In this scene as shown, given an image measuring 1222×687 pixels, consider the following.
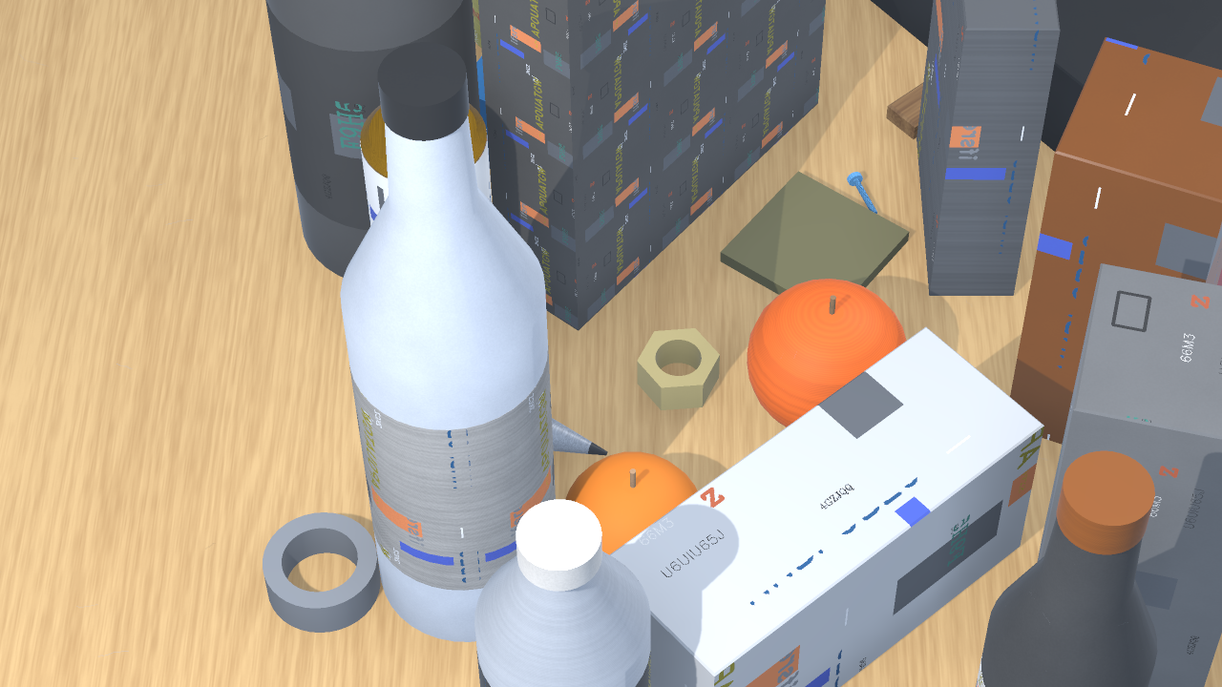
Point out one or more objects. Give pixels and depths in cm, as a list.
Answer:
- nut (681,352): 117.6 cm
- bottle (445,357): 94.4 cm

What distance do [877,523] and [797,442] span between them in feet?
0.161

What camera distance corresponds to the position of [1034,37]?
3.516 ft

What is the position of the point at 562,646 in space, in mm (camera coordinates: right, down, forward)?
(-17, 107, 926)

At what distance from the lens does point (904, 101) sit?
4.152 ft

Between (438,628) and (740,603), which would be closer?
(740,603)

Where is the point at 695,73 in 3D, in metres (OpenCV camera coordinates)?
(0.037, -0.119, 1.154)

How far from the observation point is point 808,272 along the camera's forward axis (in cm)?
120.6

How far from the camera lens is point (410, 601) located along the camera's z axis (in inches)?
42.56

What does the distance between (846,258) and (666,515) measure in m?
0.232

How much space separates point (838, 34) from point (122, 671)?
1.591 feet

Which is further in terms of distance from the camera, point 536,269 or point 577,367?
point 577,367

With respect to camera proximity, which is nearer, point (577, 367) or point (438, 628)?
point (438, 628)

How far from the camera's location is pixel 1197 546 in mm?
973

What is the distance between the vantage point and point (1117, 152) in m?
1.016

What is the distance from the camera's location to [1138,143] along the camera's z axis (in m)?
1.018

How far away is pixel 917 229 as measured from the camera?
1.230 metres

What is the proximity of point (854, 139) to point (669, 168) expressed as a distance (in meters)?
0.125
